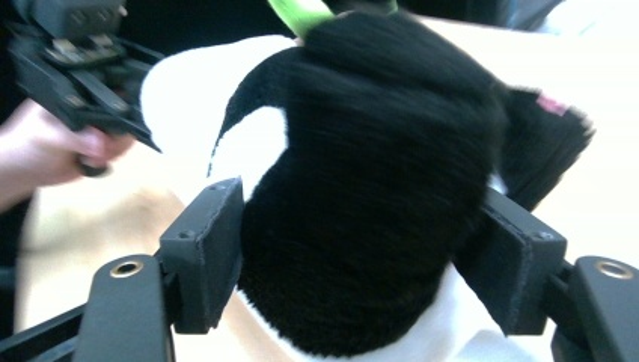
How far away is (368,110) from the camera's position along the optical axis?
0.246 ft

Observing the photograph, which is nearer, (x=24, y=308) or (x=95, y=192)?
(x=24, y=308)

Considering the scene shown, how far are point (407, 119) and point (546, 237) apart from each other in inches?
1.43

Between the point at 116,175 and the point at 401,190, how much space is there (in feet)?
1.46

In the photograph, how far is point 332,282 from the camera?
9.8cm

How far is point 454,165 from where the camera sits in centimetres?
6.7

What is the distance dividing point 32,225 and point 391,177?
0.49 m

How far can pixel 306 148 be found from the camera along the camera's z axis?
8.1cm

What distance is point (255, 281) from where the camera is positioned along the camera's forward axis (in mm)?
99

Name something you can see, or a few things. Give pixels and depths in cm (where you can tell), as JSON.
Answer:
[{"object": "plush panda", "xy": [360, 187], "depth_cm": 8.5}, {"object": "small pink tag", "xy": [553, 104]}]

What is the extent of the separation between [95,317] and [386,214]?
0.07m

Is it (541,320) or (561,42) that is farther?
(561,42)

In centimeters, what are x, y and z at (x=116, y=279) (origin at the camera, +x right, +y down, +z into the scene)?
(-3.8, 1.8, 6.1)

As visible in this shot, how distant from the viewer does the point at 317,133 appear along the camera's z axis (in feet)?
0.24

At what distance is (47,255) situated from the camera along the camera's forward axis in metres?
0.35

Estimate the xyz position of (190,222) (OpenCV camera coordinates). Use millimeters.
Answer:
(-29, 9, 73)

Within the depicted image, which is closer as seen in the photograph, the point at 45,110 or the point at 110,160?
the point at 45,110

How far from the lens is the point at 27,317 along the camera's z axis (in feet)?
0.97
